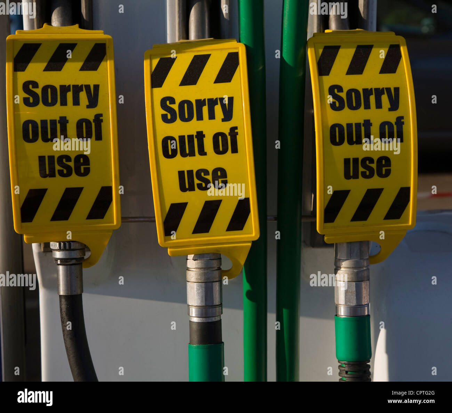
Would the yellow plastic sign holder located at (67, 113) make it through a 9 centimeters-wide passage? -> Nope.
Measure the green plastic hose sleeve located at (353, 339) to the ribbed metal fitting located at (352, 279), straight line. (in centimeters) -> 6.7 centimeters.
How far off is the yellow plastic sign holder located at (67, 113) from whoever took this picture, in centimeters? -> 71.6 centimeters.
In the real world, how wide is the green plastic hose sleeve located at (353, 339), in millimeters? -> 38 millimeters.
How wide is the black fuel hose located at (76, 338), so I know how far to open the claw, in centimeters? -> 2.4 centimeters.
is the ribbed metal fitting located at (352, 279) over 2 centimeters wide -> Yep.
